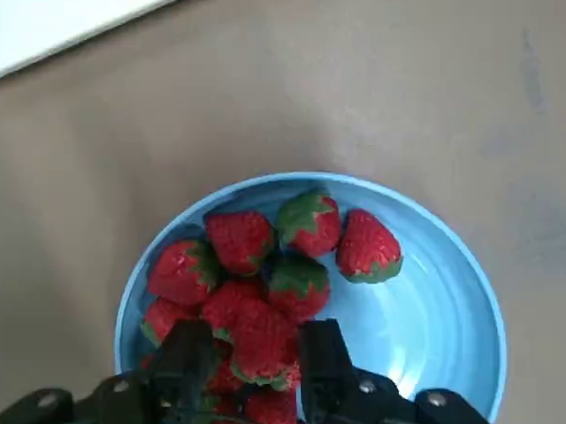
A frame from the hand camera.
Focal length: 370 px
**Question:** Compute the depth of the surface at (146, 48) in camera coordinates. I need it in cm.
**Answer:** 18.8 centimeters, roughly.

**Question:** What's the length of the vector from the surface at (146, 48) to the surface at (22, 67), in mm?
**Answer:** I'd say 68 millimeters.

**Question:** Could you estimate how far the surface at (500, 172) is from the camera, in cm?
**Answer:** 19.0 centimeters or so.

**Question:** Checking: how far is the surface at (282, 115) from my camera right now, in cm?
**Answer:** It's 19.0 centimeters away.

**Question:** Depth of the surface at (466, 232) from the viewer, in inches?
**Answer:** 7.7 inches.

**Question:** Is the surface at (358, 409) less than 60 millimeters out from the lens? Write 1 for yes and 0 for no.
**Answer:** 0

